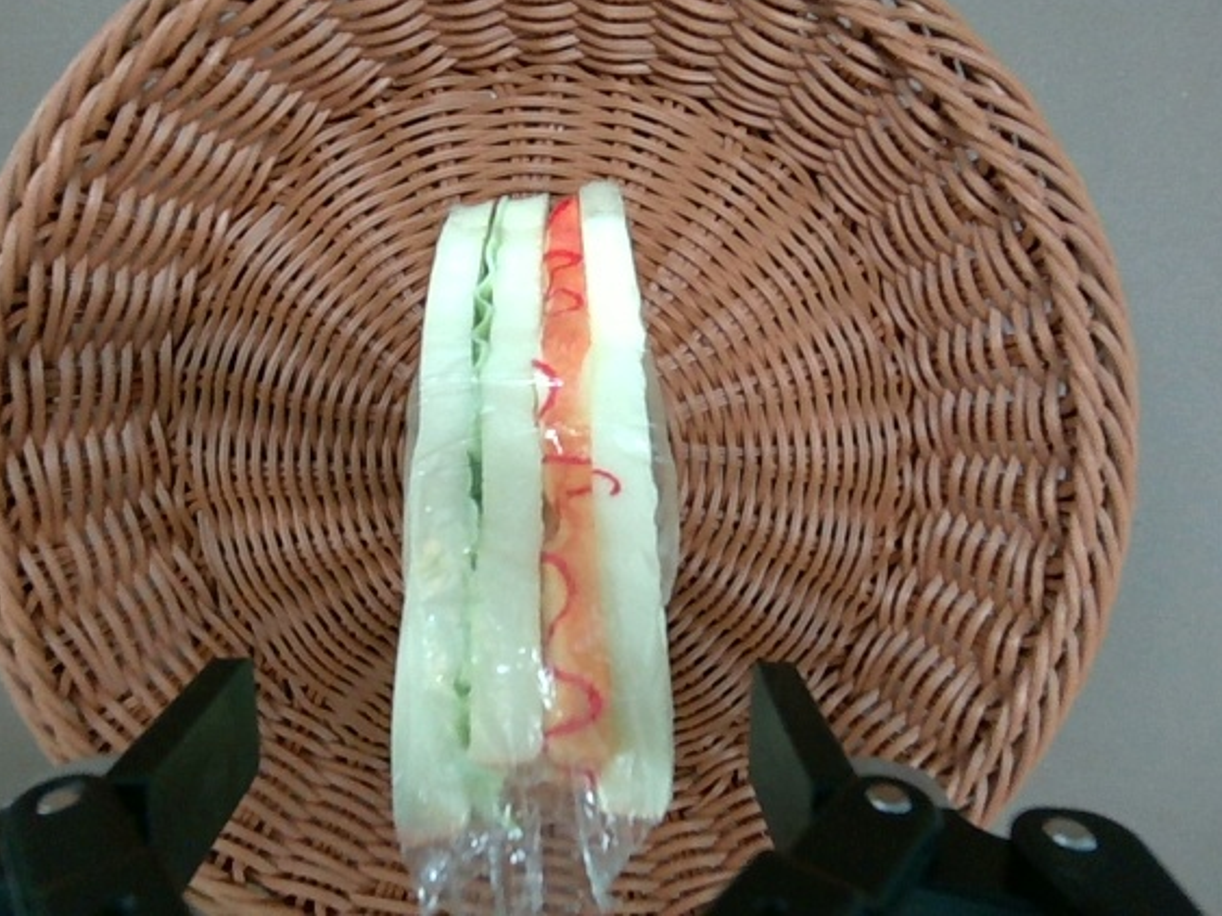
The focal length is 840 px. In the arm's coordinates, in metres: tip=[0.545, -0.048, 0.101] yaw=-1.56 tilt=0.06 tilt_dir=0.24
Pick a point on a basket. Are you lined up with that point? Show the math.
Basket: pixel (912, 198)
Spot straight below the gripper: (509, 675)
Error right in the picture ≈ 0.101 m
Error up in the picture ≈ 0.098 m
Picture right, in the arm's axes = (cos(yaw), sin(yaw)) = (cos(-1.56), sin(-1.56)) = (0.011, -1.000)
Picture up, in the arm's axes = (-sin(yaw), cos(yaw)) = (1.000, 0.011)
Move = error right × picture right + error up × picture up = 0.101 × (0.011, -1.000) + 0.098 × (1.000, 0.011) = (0.099, -0.100) m
New position = tip + move = (0.545, -0.048) + (0.099, -0.100) = (0.644, -0.148) m
Length of the move = √(0.099² + (-0.100)²) = 0.141 m
Lined up (within 0.02 m)? 0.141 ≥ 0.02, so no
